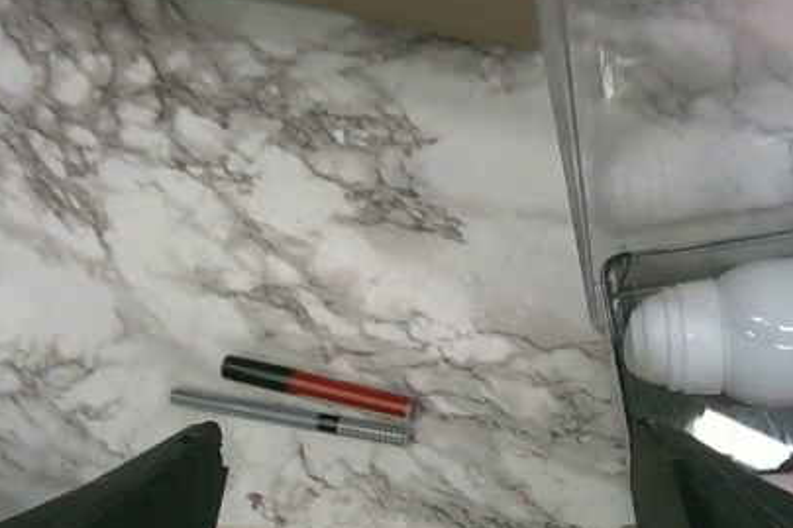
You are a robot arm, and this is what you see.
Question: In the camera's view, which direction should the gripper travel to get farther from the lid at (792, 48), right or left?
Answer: left

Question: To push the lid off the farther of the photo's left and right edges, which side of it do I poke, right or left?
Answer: right

